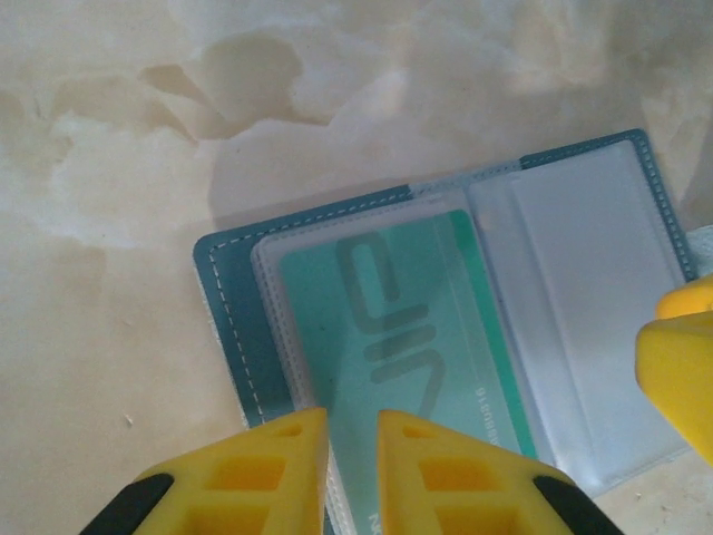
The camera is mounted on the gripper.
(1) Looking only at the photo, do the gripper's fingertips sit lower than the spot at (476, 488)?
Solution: No
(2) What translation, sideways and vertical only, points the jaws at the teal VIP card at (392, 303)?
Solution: Right by 1.0 centimetres / up by 1.7 centimetres
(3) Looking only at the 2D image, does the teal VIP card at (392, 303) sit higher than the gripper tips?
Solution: Yes
